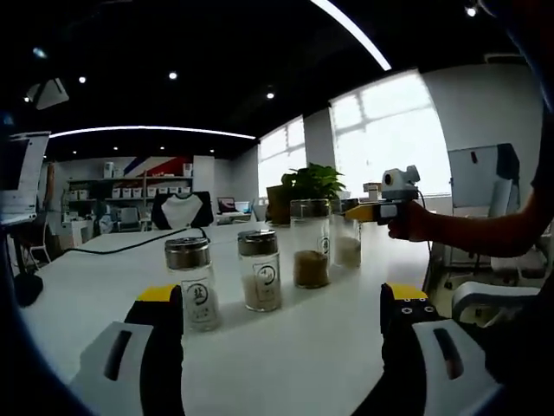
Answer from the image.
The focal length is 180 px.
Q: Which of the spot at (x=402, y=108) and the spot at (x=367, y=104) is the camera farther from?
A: The spot at (x=367, y=104).
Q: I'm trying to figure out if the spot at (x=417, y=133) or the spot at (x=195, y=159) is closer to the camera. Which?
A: The spot at (x=417, y=133).
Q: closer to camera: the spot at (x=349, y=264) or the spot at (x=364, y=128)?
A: The spot at (x=349, y=264).
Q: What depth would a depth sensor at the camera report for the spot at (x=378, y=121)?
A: 7.0 ft.
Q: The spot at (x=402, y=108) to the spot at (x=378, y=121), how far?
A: 1.4 ft.
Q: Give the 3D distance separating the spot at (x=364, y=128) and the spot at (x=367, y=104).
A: 1.4 ft.
